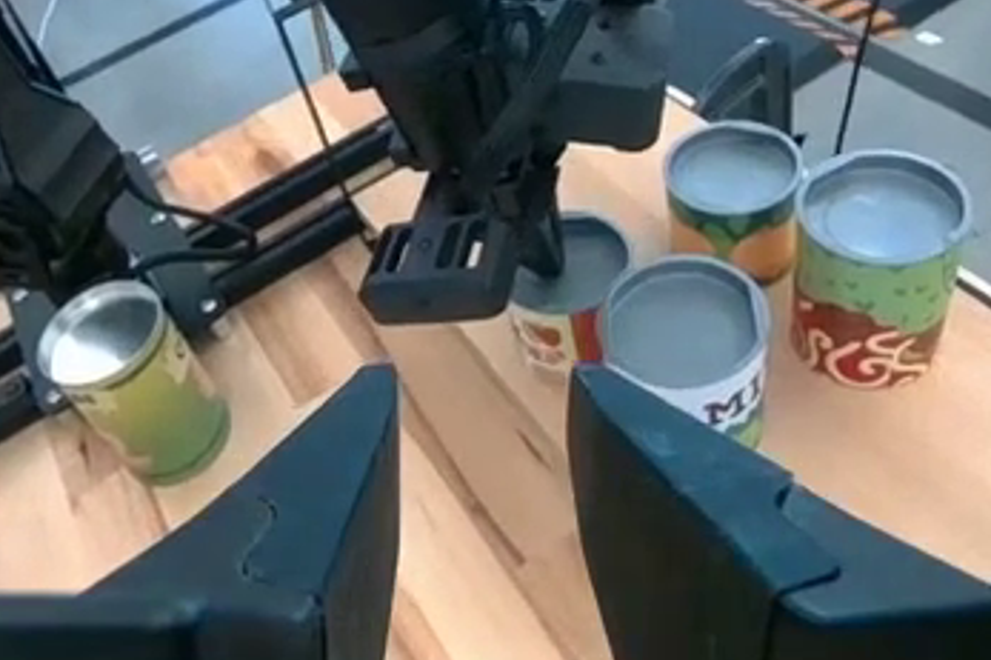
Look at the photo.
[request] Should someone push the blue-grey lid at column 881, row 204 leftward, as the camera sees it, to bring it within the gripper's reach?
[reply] Yes.
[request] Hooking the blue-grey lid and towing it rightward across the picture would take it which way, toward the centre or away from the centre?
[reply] Away from the centre.
